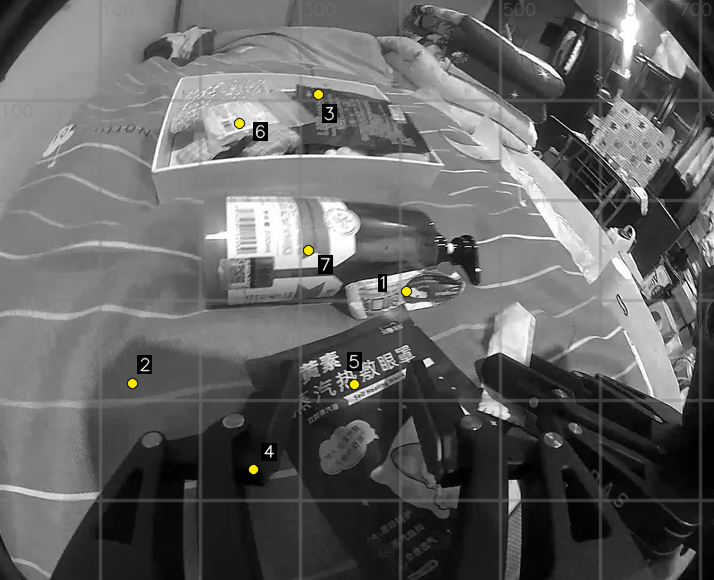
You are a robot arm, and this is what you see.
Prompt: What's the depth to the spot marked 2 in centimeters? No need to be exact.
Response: Approx. 9 centimetres

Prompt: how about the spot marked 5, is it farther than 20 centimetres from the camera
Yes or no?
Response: No

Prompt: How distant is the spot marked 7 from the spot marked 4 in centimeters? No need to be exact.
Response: Approx. 10 centimetres

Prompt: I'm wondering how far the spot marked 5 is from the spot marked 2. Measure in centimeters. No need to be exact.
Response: Approx. 10 centimetres

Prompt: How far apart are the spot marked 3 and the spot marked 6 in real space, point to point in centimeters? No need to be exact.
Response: Approx. 11 centimetres

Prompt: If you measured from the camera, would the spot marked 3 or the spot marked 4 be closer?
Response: The spot marked 4

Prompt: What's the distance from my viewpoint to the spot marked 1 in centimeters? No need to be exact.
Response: Approx. 16 centimetres

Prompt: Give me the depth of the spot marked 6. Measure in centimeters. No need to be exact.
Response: Approx. 18 centimetres

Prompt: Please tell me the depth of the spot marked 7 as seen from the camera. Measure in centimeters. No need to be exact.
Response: Approx. 13 centimetres

